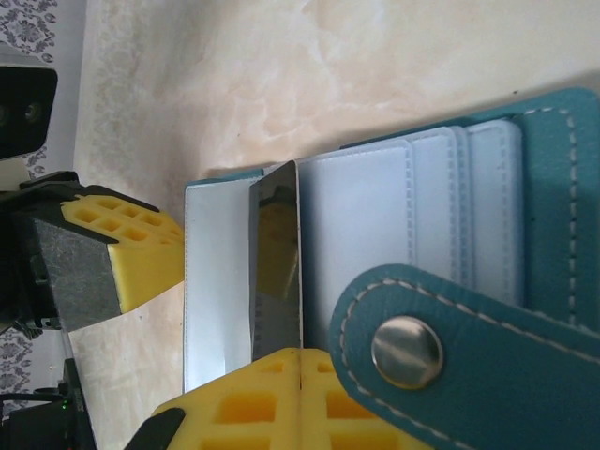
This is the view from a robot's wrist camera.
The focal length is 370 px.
> How far is the spot at pixel (52,426) from where the picture was taken? Use inches. Digits only.
15.8
> Which lies at a shorter distance from the camera: the spot at pixel (535,65) or the spot at pixel (14,278)?
spot at pixel (535,65)
> Give me the depth of the spot at pixel (286,191). Use inches. Digits only.
4.2
> For the log: distance between the spot at pixel (286,191) and the spot at pixel (221,387)? Use inches. Digits only.
2.2
> Where along the depth axis is the spot at pixel (221,387), counting from the camera? Use inches. Digits only.
2.8
